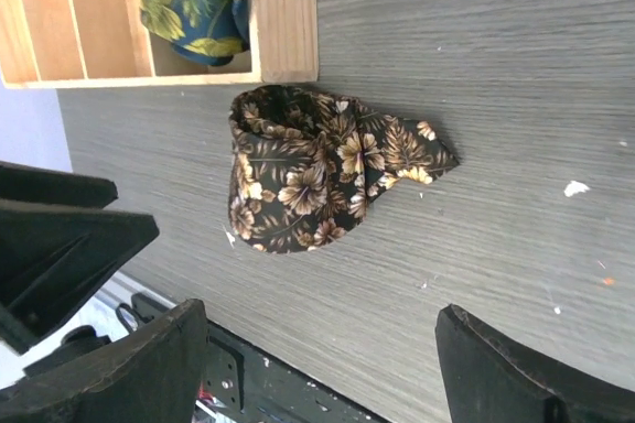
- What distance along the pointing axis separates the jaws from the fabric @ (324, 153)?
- approximately 126 mm
